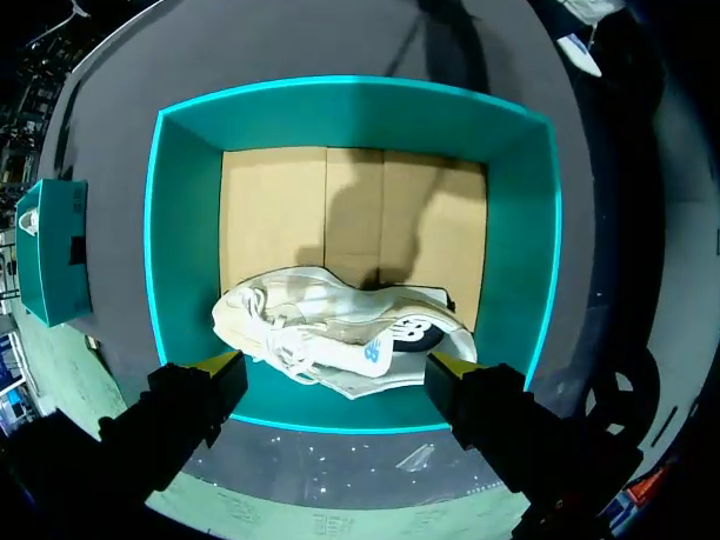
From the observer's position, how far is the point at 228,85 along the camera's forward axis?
261 mm

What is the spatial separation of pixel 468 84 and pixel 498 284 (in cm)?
29.6

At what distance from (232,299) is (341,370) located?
13.8 cm

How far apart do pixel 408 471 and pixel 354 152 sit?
0.568 m

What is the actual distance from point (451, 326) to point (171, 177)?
1.007 ft

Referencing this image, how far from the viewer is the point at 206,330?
26.1cm

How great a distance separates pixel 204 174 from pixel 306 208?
0.136m

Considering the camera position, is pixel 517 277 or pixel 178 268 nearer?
pixel 178 268

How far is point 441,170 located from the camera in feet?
0.948

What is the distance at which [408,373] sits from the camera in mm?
238

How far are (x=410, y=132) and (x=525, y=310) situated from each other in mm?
221

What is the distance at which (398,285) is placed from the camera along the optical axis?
1.012 ft

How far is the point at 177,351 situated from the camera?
19.8 cm

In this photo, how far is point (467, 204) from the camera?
0.974ft

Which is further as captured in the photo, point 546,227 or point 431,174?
point 431,174

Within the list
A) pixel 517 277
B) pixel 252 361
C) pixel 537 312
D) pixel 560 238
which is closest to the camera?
pixel 560 238

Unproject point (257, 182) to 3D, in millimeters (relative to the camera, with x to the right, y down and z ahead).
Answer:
(-129, -110, 283)

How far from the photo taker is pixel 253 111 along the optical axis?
0.585ft

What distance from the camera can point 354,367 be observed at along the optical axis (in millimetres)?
216

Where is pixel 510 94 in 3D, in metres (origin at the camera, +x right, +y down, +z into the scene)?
(0.249, -0.281, 0.273)

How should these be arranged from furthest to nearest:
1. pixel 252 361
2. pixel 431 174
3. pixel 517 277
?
1. pixel 431 174
2. pixel 252 361
3. pixel 517 277

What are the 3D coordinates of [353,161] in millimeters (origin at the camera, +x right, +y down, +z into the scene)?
(-7, -132, 284)

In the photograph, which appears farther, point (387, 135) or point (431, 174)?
point (431, 174)
